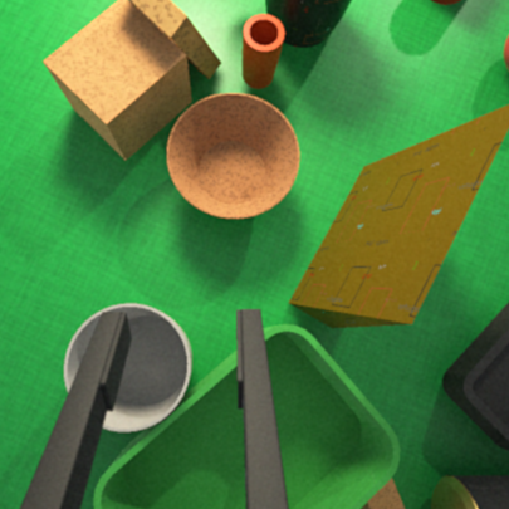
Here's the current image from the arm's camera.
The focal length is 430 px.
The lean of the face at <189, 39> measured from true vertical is 0 deg.
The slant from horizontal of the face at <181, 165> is 60 deg.
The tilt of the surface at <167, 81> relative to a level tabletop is 89 deg.
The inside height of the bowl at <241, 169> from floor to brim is 36 millimeters.
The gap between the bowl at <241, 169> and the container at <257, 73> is 31 millimeters.
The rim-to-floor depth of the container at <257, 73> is 50 millimeters.
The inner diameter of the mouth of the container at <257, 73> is 22 millimeters.
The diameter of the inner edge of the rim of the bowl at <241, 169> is 96 millimeters.
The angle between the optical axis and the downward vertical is 12 deg.
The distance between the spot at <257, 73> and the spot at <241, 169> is 78 millimeters.
